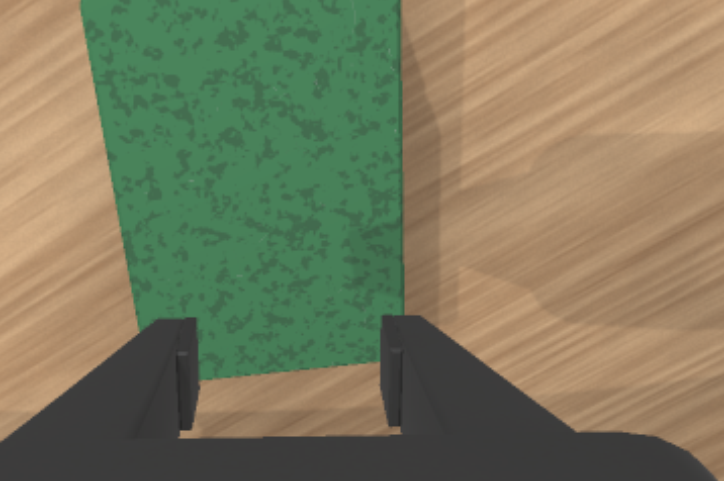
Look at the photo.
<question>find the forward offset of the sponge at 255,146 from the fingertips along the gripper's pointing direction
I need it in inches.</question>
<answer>approx. 2.0 in</answer>
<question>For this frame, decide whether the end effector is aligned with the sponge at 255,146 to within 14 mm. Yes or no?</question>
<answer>no</answer>
